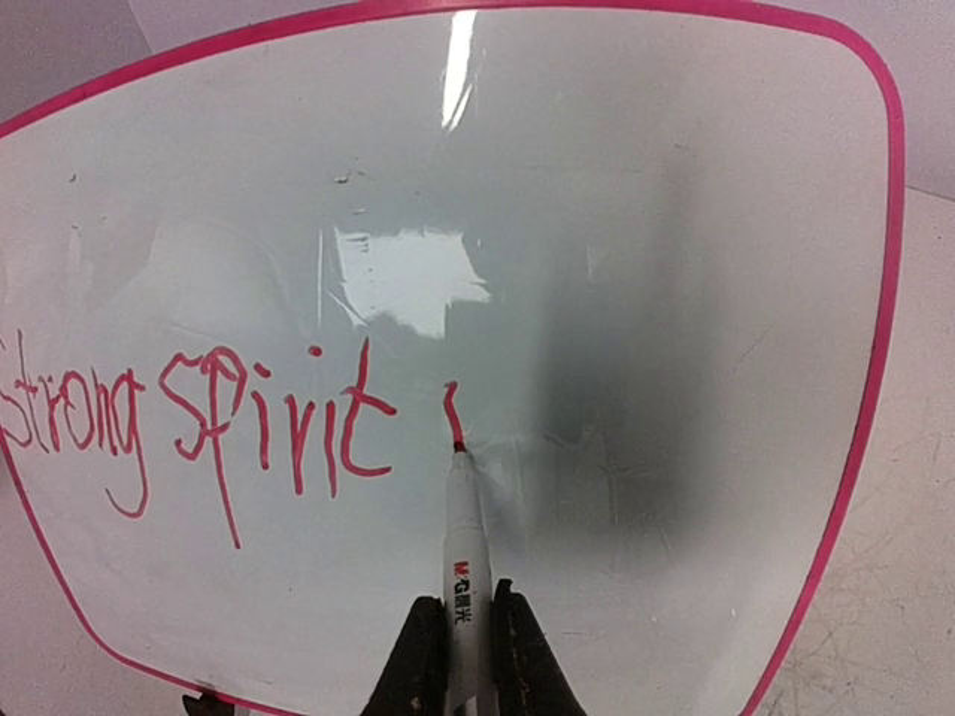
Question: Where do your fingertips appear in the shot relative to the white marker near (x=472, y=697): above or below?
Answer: Above.

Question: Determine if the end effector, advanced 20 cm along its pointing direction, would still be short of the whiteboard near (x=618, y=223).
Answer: No.

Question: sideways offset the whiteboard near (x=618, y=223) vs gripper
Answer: Right by 3.6 cm.

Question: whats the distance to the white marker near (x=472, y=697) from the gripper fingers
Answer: ~3.3 cm.

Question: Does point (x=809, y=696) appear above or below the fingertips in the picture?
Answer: Below.

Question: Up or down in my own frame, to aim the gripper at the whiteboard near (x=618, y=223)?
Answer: Up.

